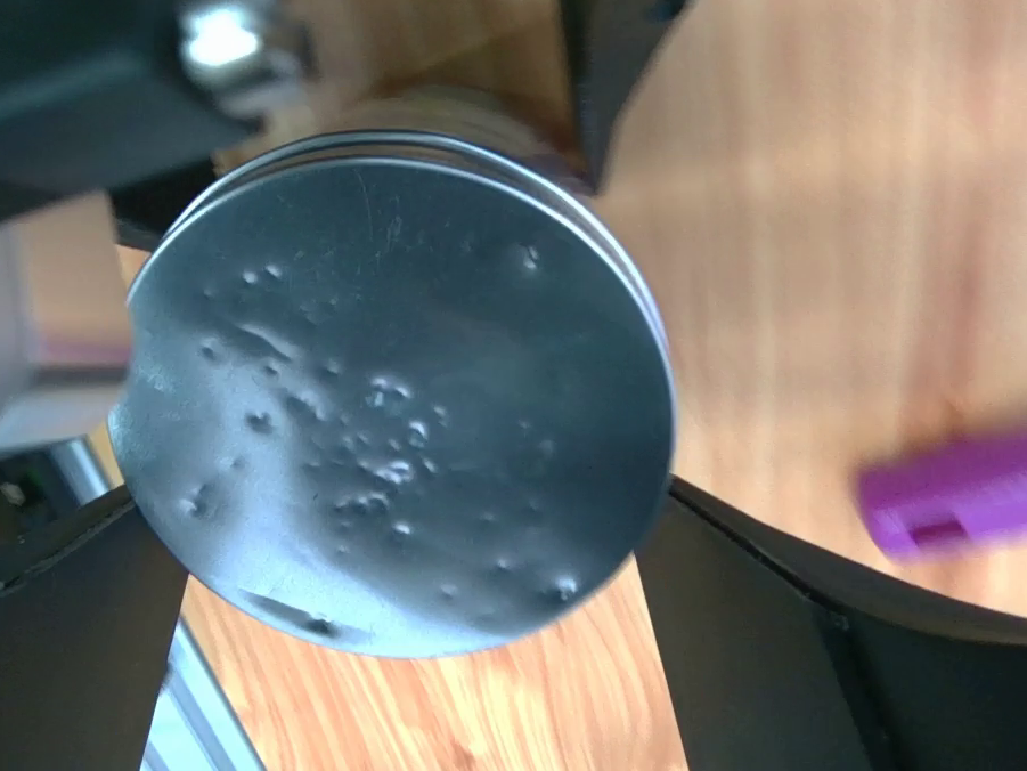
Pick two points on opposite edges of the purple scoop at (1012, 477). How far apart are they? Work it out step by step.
True size ≈ 2.5 cm
Opposite edges: (1003, 436), (1024, 531)
Size in the image = sqrt((1024 - 1003)^2 + (531 - 436)^2) = 97 px
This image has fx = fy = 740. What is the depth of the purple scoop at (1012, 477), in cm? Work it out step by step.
Depth = focal length * true size / size in the image = 740 * 2.5 / 97 = 19.1 cm
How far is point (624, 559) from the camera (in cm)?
10.9
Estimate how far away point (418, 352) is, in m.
0.098
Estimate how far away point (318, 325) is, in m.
0.098
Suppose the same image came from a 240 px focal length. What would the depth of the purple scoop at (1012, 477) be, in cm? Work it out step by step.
Depth = focal length * true size / size in the image = 240 * 2.5 / 97 = 6.2 cm
